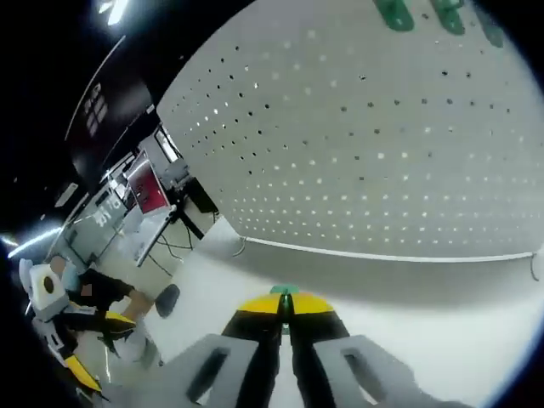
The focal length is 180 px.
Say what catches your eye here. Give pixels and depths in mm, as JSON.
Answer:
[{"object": "upright perforated mounting plate", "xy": [382, 153], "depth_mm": 148}]

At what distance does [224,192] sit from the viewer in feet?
1.088

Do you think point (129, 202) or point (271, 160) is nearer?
point (271, 160)

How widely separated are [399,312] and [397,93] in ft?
0.838

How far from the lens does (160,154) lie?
4.457 metres

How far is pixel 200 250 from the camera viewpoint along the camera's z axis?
0.497 m

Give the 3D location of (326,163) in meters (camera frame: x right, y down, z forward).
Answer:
(0.048, -0.050, 0.189)

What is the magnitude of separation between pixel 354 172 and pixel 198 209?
2.949m

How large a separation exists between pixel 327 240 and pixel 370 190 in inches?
5.05

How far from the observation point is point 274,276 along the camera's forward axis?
1.051 feet

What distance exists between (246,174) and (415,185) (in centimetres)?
22.7

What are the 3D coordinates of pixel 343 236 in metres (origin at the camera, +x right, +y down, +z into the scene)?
(0.093, 0.043, 0.262)

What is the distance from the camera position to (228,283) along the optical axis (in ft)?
1.152

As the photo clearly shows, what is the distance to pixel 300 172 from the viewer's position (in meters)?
0.215

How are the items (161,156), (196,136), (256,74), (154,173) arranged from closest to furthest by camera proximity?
(256,74), (196,136), (154,173), (161,156)

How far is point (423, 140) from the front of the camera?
0.116 meters

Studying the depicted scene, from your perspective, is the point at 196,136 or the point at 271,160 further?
the point at 196,136

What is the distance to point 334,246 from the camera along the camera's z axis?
28.8 cm
